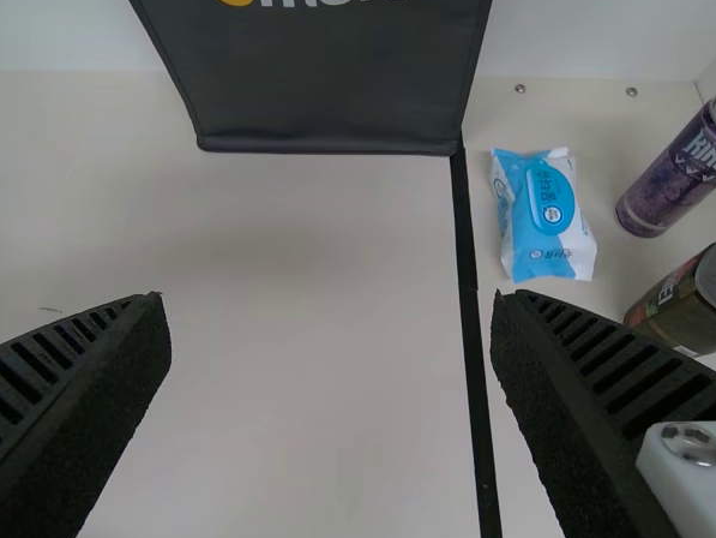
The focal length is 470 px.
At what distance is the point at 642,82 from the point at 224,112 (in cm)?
51.9

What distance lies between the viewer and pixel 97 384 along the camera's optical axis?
0.272 ft

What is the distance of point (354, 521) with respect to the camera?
383 mm

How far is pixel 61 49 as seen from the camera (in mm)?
570

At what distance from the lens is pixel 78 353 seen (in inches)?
3.52

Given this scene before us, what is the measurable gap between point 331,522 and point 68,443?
1.177ft

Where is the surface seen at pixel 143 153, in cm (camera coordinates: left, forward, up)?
(24.6, 54.3, 13.3)

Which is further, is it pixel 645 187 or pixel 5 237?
pixel 5 237

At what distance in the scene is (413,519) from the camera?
38.4 centimetres

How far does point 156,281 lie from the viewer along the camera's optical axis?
1.558 feet

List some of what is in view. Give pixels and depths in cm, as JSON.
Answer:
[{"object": "purple can", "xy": [681, 167], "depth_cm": 40.7}, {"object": "wipes pack", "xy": [542, 216], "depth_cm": 44.1}, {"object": "dark jar", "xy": [696, 303], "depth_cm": 34.3}]

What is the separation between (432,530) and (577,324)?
35.1 cm

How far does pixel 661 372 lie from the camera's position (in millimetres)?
79

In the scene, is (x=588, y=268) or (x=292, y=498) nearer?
(x=292, y=498)

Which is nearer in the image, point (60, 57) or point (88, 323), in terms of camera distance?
point (88, 323)

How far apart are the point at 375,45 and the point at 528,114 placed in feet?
0.805

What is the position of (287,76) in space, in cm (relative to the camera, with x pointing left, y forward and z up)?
(6.7, 45.0, 18.3)

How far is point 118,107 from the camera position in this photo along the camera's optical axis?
0.572 m
